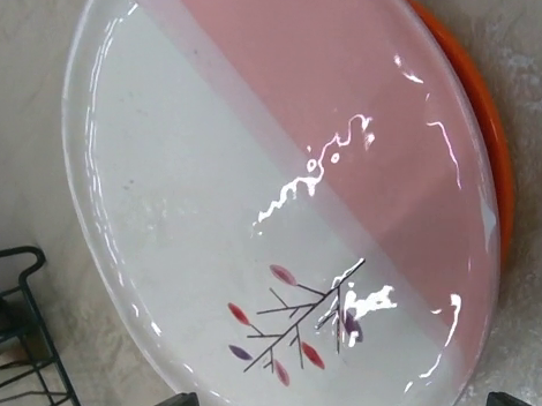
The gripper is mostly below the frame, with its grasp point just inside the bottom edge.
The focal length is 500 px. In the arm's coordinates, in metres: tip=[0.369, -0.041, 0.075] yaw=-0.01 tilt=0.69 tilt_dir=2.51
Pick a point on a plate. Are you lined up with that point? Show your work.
Plate: pixel (281, 185)
Going straight down, the gripper lands at: (400, 344)
Gap right in the picture ≈ -0.051 m
Gap up in the picture ≈ 0.051 m
Picture right, in the arm's axes = (cos(yaw), sin(yaw)) = (cos(-0.01), sin(-0.01)) = (1.000, -0.010)
Picture up, in the arm's axes = (-sin(yaw), cos(yaw)) = (0.010, 1.000)
Move = gap right × picture right + gap up × picture up = -0.051 × (1.000, -0.010) + 0.051 × (0.010, 1.000) = (-0.050, 0.052) m
Goal = tip + move = (0.369, -0.041) + (-0.050, 0.052) = (0.319, 0.011) m
Length of the move = √((-0.050)² + 0.052²) = 0.072 m
Lined up (within 0.02 m)? 0.072 ≥ 0.02, so no
